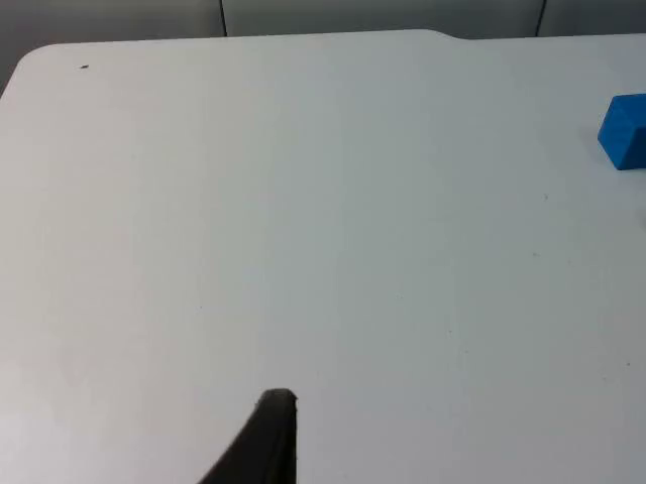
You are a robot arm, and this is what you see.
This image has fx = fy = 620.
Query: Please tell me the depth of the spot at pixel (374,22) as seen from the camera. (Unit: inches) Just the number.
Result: 32.3
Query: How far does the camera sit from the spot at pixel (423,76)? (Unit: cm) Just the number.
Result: 70.8
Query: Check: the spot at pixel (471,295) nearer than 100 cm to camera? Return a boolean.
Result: True
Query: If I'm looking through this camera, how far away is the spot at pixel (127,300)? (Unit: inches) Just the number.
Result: 20.0
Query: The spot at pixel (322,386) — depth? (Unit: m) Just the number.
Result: 0.451
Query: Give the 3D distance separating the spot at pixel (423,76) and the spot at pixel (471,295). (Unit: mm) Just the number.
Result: 315
